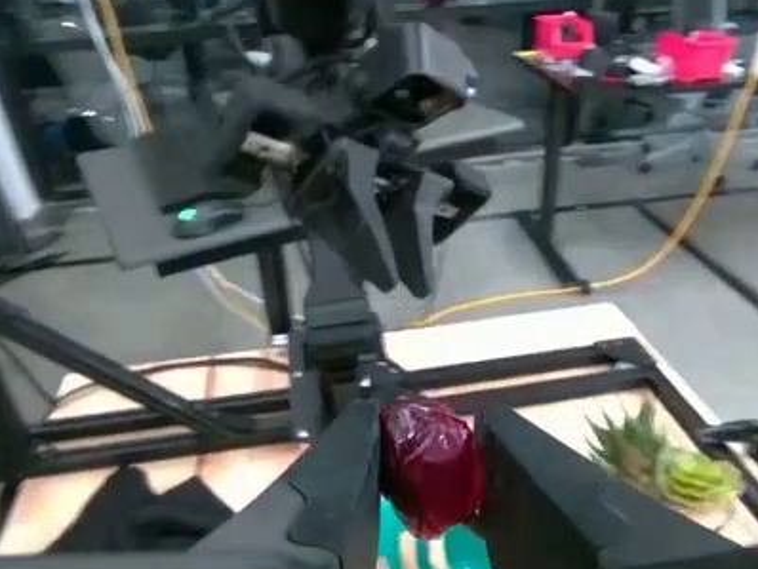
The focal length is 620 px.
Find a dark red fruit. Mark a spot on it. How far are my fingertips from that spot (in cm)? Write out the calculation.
Where the fingertips would meet: pixel (437, 426), depth: about 10.9 cm
Dark red fruit: pixel (433, 474), depth: about 9.2 cm
Forward = object depth - fingertip depth = 9.2 - 10.9 = -1.7 cm
Right of the fingertips: about -0.2 cm
Down from the fingertips: about 0.4 cm
Distance = sqrt(forward^2 + right^2 + down^2) = sqrt((-1.7)^2 + (-0.2)^2 + 0.4^2) = 1.8 cm
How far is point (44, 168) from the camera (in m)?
3.559
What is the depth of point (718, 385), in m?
2.059
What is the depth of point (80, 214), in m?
3.487
